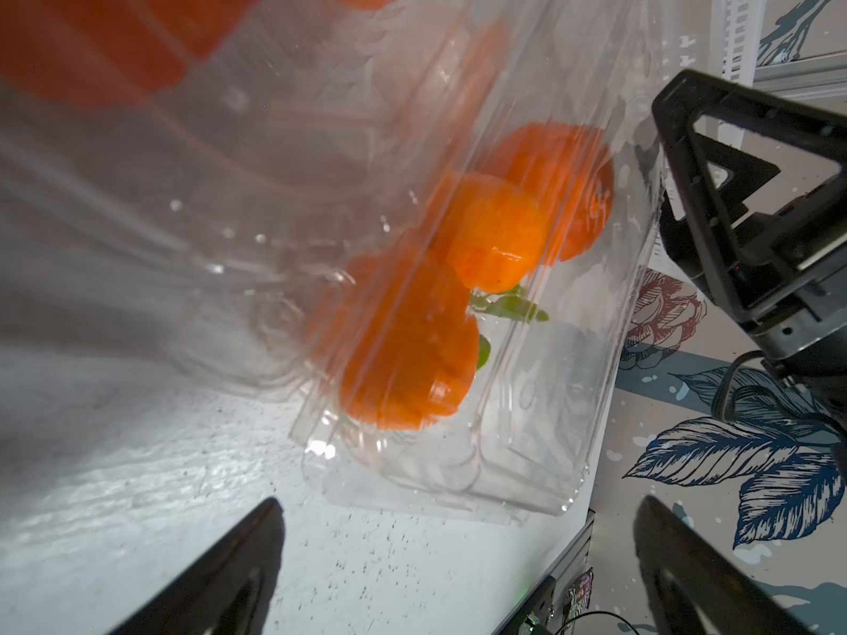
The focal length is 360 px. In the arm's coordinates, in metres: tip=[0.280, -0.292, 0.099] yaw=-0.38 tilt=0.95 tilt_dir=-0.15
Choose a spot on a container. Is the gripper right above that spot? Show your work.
Container: at (221, 157)
Where the gripper would land: (287, 408)
Error right in the image ≈ -0.009 m
Error up in the image ≈ 0.087 m
Image right, in the arm's axes = (cos(yaw), sin(yaw)) = (cos(-0.38), sin(-0.38)) = (0.929, -0.371)
Image up, in the arm's axes = (-sin(yaw), cos(yaw)) = (0.371, 0.929)
Move = error right · image right + error up · image up = -0.009 · (0.929, -0.371) + 0.087 · (0.371, 0.929) = (0.024, 0.084) m
Goal = tip + move = (0.280, -0.292) + (0.024, 0.084) = (0.304, -0.208) m
Distance to move = √(0.024² + 0.084²) = 0.087 m
Lined up (within 0.02 m)? 0.087 ≥ 0.02, so no
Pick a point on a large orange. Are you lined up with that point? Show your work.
Large orange: at (86, 54)
Where the gripper would land: (287, 408)
Error right in the image ≈ -0.035 m
Error up in the image ≈ 0.107 m
Image right, in the arm's axes = (cos(yaw), sin(yaw)) = (cos(-0.38), sin(-0.38)) = (0.929, -0.371)
Image up, in the arm's axes = (-sin(yaw), cos(yaw)) = (0.371, 0.929)
Move = error right · image right + error up · image up = -0.035 · (0.929, -0.371) + 0.107 · (0.371, 0.929) = (0.007, 0.112) m
Goal = tip + move = (0.280, -0.292) + (0.007, 0.112) = (0.287, -0.180) m
Distance to move = √(0.007² + 0.112²) = 0.112 m
Lined up (within 0.02 m)? 0.112 ≥ 0.02, so no
